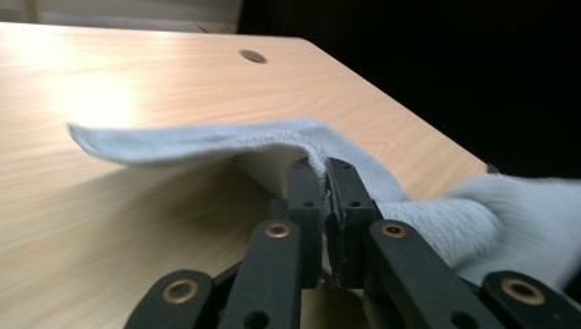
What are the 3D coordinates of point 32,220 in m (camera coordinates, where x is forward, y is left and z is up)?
(0.196, 0.172, -0.037)

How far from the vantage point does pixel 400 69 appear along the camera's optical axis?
1.190 metres

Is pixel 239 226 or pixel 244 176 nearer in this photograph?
pixel 239 226

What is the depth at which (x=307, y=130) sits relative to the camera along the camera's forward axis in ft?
1.171

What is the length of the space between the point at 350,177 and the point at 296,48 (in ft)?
2.030

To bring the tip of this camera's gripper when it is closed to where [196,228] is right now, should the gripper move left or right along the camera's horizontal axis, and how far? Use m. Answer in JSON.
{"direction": "left", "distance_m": 0.085}

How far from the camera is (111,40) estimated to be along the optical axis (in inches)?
15.89

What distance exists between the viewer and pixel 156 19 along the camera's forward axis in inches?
61.61

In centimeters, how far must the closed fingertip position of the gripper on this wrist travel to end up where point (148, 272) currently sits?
15.1

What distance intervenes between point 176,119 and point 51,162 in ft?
0.408

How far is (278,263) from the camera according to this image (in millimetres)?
63

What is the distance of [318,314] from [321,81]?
17.59 inches

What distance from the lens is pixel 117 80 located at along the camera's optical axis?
0.343m

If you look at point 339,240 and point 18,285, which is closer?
point 339,240

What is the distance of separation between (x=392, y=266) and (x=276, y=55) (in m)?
0.577

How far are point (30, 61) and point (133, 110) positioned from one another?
120mm

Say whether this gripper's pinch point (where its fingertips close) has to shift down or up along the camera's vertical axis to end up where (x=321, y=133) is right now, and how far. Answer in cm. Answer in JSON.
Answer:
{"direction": "up", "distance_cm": 4.5}

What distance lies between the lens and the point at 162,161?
204 millimetres

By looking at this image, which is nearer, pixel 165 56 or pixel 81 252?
pixel 81 252

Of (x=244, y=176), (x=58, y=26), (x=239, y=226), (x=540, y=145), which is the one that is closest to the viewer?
(x=239, y=226)

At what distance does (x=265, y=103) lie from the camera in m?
0.430

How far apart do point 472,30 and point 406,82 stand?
0.892 ft

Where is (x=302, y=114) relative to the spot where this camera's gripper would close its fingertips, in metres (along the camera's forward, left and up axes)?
(0.334, -0.008, 0.083)

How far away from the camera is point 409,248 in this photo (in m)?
0.068

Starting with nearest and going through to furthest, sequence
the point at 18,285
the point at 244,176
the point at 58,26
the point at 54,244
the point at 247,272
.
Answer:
the point at 247,272 < the point at 18,285 < the point at 54,244 < the point at 244,176 < the point at 58,26

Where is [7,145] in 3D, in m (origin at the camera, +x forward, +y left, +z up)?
(0.231, 0.221, 0.015)

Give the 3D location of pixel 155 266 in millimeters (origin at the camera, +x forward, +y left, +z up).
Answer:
(204, 93, -70)
